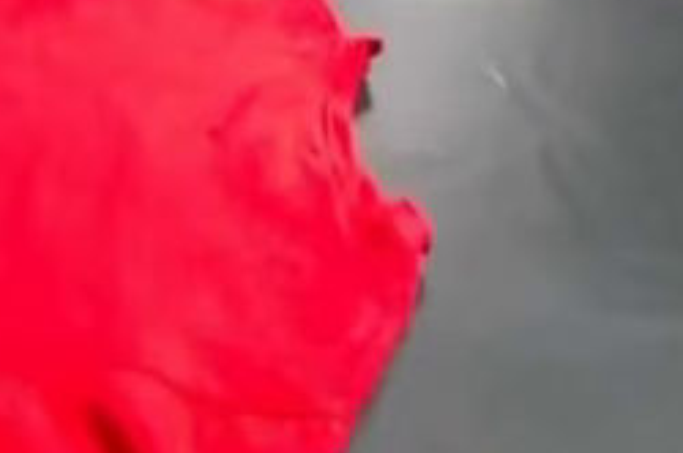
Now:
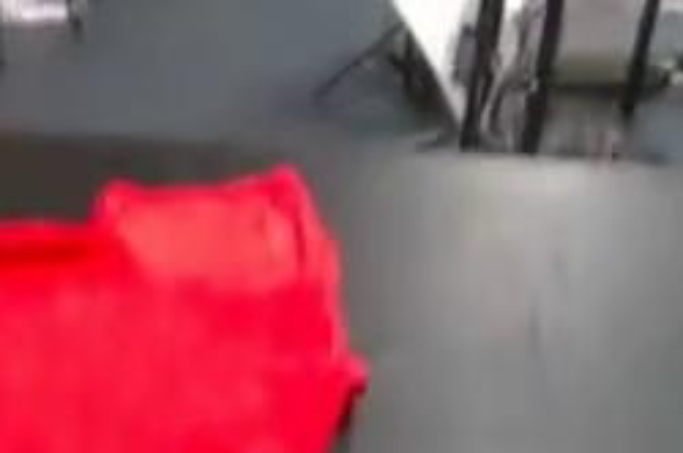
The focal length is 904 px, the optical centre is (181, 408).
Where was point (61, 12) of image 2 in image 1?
out of view
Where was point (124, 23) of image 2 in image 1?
out of view
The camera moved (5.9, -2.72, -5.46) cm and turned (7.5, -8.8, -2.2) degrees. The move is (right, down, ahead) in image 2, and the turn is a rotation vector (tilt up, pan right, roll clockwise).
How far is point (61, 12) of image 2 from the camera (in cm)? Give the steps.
Same point in image 1: out of view, so can't triangulate
Depth by eye ≈ 444.1 cm
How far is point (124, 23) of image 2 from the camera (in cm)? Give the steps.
Same point in image 1: out of view, so can't triangulate
Depth by eye ≈ 434.6 cm
